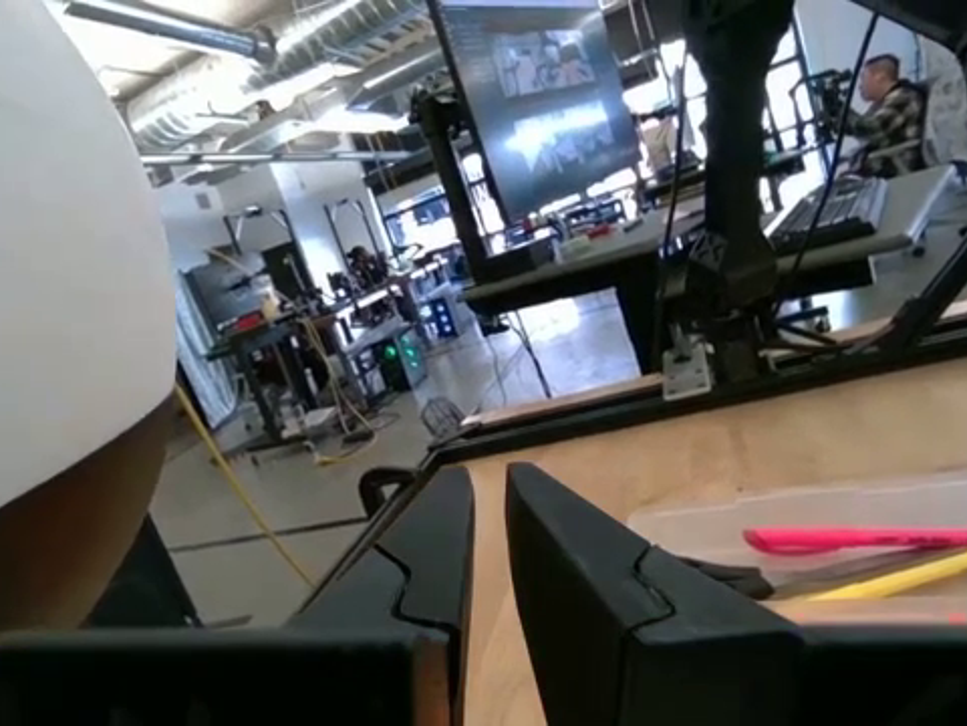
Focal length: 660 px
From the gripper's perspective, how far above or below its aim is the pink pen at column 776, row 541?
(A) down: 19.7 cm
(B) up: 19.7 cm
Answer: A
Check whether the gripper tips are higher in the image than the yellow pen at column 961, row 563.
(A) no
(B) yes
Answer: B
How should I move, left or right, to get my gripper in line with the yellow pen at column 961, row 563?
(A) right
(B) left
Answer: A
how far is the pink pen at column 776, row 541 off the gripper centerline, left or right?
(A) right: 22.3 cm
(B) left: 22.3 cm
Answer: A
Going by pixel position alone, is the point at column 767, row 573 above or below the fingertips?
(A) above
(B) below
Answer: B
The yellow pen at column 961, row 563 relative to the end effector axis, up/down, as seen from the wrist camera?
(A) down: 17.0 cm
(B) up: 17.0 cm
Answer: A
